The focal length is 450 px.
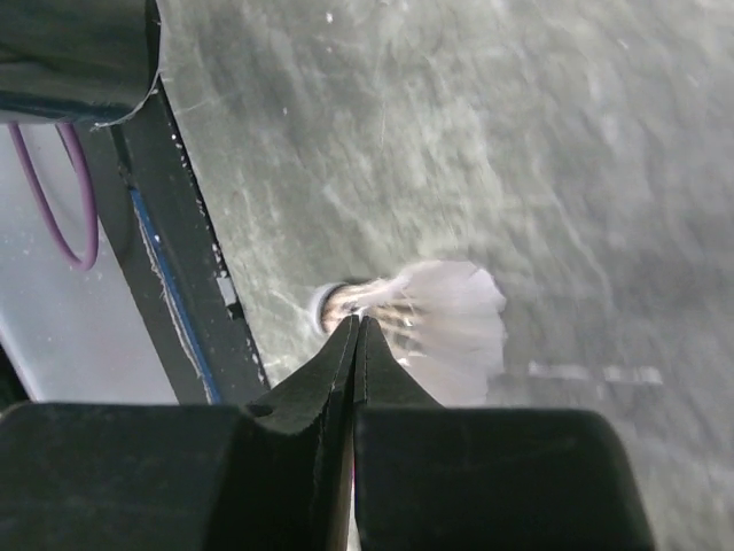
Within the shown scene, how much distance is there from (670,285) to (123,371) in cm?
42.4

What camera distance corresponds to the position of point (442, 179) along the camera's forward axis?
0.170 m

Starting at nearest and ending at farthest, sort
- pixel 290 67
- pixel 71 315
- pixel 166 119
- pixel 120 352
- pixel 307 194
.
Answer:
pixel 290 67
pixel 307 194
pixel 166 119
pixel 120 352
pixel 71 315

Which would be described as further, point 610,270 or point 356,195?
point 356,195

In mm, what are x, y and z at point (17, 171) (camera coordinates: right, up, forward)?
(-303, 86, 377)

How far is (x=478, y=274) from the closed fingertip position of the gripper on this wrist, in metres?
0.056

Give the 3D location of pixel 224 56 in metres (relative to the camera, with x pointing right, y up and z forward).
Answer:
(-0.071, 0.101, 0.209)

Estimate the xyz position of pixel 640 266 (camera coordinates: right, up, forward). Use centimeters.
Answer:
(8.5, 0.2, 14.3)

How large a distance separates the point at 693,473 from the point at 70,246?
429 mm

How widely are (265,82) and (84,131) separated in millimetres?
166

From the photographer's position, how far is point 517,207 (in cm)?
15.8

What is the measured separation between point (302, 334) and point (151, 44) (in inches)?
6.02

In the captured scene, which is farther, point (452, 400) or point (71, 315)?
point (71, 315)

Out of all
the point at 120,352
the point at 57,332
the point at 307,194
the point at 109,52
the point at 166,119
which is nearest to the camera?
the point at 109,52

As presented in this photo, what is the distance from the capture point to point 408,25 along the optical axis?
0.512ft

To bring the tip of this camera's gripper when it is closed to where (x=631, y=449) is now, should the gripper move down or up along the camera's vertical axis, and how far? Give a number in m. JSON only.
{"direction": "down", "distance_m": 0.047}

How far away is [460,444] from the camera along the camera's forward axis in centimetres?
3.2

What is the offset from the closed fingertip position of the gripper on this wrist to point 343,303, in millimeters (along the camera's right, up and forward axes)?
(-10, 4, 72)

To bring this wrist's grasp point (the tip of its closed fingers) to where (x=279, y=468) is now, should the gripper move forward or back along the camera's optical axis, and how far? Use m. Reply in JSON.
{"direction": "back", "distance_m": 0.102}

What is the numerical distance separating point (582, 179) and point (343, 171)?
0.096 metres

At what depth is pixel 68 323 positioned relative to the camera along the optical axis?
17.31 inches

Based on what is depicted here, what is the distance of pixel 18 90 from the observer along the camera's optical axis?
13.8cm

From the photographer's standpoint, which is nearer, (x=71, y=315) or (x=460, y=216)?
(x=460, y=216)

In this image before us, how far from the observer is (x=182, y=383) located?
1.126ft

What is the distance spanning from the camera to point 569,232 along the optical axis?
0.496ft

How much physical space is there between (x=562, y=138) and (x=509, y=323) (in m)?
0.071

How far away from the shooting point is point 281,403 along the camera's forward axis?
0.258 ft
